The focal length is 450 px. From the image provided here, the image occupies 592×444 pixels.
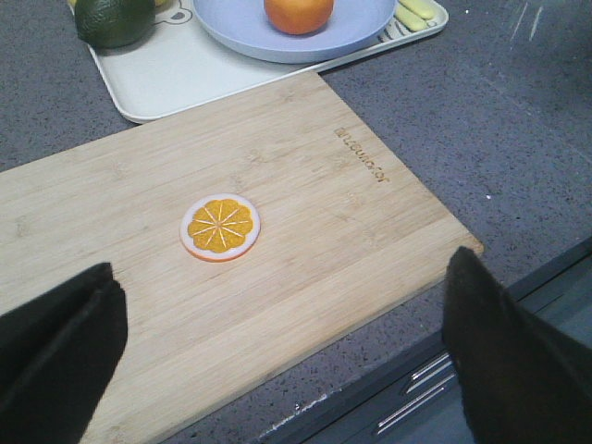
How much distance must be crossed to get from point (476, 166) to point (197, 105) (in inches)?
9.82

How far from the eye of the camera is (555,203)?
356 millimetres

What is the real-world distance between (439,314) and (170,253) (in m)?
0.19

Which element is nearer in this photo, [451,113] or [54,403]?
[54,403]

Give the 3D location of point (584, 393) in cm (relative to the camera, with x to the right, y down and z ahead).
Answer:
(3.9, 2.6, 6.3)

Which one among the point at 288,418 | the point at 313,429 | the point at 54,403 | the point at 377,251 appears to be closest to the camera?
the point at 54,403

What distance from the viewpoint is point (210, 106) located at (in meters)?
0.41

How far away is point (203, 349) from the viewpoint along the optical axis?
10.86 inches

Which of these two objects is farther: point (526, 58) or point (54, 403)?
point (526, 58)

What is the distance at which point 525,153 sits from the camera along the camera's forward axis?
0.39 m

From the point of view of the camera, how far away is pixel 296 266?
31.3 centimetres

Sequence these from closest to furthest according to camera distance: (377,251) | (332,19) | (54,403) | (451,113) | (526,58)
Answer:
1. (54,403)
2. (377,251)
3. (451,113)
4. (526,58)
5. (332,19)

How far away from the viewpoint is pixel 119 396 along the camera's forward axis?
0.848 ft

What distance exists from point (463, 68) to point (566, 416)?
454mm

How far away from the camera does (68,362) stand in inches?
3.07

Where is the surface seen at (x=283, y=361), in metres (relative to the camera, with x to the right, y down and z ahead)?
(-0.008, 0.096, 0.274)

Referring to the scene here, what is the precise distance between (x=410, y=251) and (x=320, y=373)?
10.6cm

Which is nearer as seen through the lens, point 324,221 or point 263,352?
point 263,352

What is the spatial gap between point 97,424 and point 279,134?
24.8 centimetres

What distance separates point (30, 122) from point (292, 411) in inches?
13.45

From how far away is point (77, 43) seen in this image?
1.619 feet

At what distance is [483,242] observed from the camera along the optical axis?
33.4 cm

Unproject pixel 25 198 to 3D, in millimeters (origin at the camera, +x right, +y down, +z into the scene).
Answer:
(-202, -2, 341)
